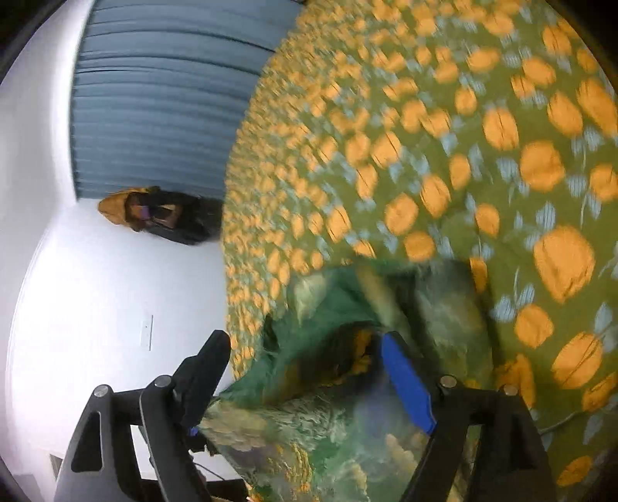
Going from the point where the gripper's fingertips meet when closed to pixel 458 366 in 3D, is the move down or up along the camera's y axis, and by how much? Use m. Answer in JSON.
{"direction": "down", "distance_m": 0.028}

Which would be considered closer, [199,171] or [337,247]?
[337,247]

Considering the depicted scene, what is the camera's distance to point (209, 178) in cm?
237.5

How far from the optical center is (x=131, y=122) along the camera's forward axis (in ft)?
4.968

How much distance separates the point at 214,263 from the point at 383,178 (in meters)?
2.452

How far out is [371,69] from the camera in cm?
28.1

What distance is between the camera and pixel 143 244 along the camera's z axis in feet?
6.863

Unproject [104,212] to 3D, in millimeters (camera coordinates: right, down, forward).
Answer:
(-2071, -567, 1754)

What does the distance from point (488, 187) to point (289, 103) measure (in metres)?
0.670

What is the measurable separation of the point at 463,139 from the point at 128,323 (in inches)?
90.57

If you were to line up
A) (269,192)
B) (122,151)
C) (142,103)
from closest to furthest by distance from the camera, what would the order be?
1. (269,192)
2. (142,103)
3. (122,151)

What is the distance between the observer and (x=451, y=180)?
0.172 meters

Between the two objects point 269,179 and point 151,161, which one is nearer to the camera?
point 269,179

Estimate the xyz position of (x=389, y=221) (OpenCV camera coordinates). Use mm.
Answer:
(90, -49, 240)

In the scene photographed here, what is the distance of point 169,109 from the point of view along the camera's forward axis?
1.570 metres

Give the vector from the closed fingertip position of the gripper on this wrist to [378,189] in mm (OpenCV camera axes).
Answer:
(85, -128, 130)

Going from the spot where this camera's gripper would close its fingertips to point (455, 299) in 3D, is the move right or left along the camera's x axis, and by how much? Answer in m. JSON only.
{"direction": "right", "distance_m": 0.099}

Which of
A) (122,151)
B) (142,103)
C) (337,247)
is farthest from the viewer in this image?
(122,151)

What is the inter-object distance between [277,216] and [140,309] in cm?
192.7

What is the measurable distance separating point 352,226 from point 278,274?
9.18 inches

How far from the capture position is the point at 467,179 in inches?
6.20

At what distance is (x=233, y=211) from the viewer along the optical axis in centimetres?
102.2

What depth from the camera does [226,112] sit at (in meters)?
1.786

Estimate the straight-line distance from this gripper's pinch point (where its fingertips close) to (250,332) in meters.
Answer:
0.525

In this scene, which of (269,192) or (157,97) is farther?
(157,97)

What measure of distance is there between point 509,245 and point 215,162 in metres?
2.609

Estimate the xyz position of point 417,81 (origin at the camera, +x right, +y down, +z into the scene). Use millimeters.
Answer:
(138, -227, 200)
